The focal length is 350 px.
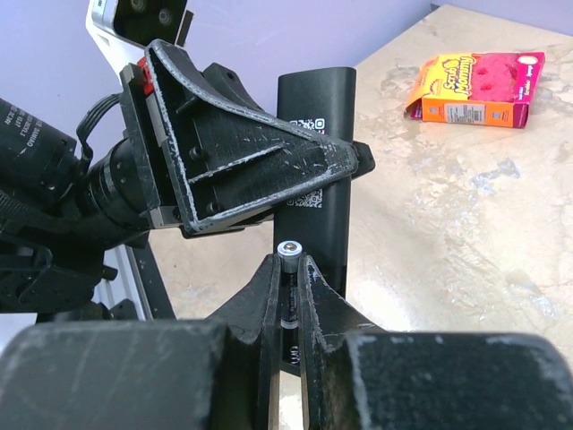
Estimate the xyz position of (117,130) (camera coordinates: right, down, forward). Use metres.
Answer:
(-0.273, -0.140, 0.542)

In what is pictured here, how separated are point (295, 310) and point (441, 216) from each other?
0.34 m

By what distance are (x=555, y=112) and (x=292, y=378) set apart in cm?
46.3

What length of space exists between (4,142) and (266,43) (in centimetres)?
48.4

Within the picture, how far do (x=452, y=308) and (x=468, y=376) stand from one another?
36.9 cm

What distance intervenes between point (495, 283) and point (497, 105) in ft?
0.75

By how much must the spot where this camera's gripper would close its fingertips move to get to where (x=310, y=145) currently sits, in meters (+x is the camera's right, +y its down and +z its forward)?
(0.009, -0.050, 0.002)

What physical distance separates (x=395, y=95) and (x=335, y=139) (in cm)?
47.7

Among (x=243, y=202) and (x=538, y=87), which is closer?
(x=243, y=202)

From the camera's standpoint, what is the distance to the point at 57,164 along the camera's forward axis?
0.670ft

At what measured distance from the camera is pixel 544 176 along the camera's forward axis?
1.326 ft

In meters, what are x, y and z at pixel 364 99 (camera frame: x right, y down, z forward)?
(0.119, -0.202, 0.589)

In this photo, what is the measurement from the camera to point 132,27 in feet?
0.64

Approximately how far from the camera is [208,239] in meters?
0.53

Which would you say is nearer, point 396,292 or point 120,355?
point 120,355

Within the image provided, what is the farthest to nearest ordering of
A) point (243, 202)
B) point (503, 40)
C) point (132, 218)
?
point (503, 40) → point (132, 218) → point (243, 202)

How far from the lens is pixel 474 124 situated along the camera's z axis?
0.48 m

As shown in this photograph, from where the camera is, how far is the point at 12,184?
0.19m

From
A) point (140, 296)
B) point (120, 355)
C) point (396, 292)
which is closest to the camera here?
point (120, 355)

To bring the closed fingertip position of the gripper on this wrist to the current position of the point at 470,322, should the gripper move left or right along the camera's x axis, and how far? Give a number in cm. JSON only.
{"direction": "right", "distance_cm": 17.7}

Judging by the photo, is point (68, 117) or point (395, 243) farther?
point (68, 117)

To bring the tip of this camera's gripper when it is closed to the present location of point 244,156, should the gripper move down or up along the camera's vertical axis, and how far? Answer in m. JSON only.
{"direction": "up", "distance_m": 0.048}

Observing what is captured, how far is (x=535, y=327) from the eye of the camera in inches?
12.81

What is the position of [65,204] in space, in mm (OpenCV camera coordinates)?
(-144, -10, 221)

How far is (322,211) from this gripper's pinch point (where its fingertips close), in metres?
0.03

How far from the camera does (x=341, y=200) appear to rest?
158mm

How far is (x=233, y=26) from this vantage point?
53.9 centimetres
